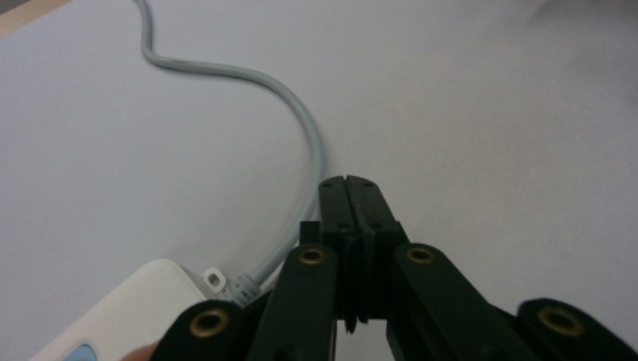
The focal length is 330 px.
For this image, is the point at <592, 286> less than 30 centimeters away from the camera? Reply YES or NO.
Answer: YES
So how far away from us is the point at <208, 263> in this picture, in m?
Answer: 0.168 meters
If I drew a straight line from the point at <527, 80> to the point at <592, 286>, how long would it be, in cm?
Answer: 14.0 centimeters
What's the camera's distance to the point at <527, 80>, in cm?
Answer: 22.2 centimeters
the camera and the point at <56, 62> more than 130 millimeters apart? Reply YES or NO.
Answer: YES
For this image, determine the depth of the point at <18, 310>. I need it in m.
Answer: 0.163 meters
